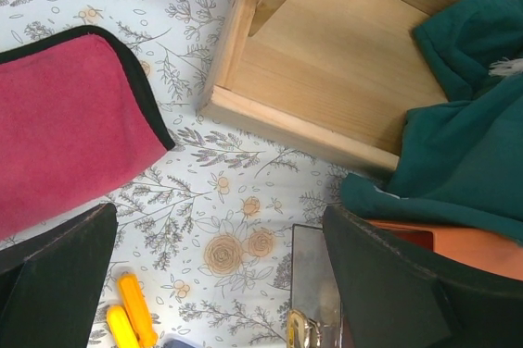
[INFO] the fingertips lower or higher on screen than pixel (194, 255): higher
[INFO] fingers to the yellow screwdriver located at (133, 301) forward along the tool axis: 3.2 centimeters
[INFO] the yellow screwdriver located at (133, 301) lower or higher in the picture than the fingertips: lower
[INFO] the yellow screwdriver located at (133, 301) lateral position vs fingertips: left by 7.6 centimeters
